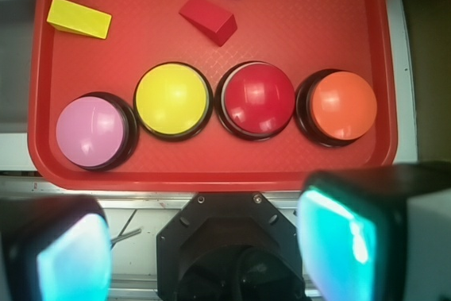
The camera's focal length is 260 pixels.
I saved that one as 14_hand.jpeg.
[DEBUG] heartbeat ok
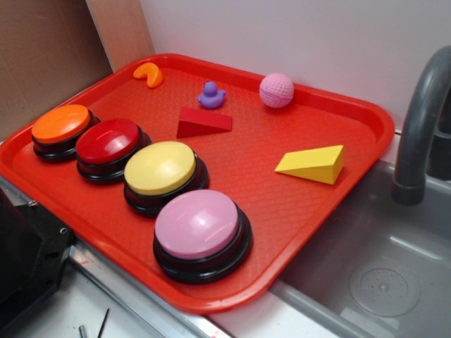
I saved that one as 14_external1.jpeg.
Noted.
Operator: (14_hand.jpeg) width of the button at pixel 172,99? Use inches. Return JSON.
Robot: {"result_in": 3.0}
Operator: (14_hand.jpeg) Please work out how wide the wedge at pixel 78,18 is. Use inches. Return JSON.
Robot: {"result_in": 1.3}
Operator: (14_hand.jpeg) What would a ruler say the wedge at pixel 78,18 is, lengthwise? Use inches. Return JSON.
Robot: {"result_in": 2.6}
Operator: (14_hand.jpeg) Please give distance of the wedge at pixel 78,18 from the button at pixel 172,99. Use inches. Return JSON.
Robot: {"result_in": 5.8}
